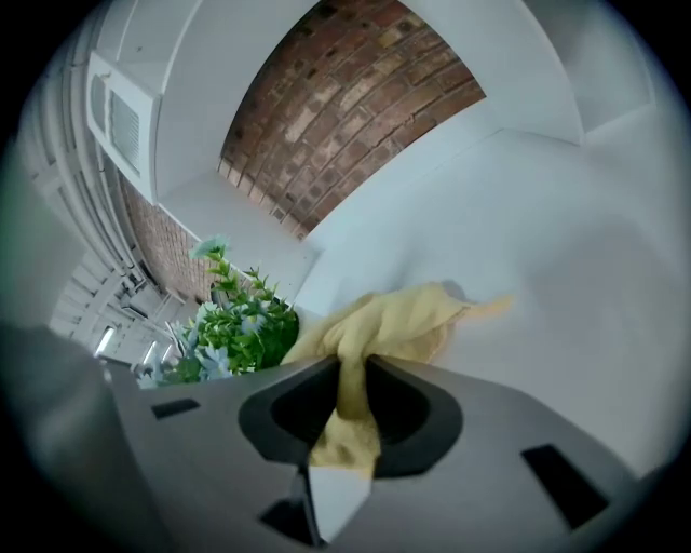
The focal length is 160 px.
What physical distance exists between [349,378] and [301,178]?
0.57 m

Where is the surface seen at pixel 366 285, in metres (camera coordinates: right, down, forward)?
(0.024, 0.018, 0.256)

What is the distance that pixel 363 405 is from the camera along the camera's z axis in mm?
91

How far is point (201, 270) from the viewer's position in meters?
1.11

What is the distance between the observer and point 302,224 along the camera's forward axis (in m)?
0.62

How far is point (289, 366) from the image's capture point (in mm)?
80

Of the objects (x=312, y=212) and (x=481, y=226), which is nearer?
(x=481, y=226)

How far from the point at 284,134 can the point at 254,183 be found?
22.6cm

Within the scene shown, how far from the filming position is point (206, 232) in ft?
1.16

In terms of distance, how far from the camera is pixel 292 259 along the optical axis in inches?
21.10

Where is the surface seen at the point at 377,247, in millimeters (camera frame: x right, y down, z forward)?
(50, -50, 305)

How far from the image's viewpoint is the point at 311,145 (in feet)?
1.33

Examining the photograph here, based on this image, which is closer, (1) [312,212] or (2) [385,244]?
(2) [385,244]

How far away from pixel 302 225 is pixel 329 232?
6.38 inches

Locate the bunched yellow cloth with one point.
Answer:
(394,321)

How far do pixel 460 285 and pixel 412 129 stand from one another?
442 millimetres

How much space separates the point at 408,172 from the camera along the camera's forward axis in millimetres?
357
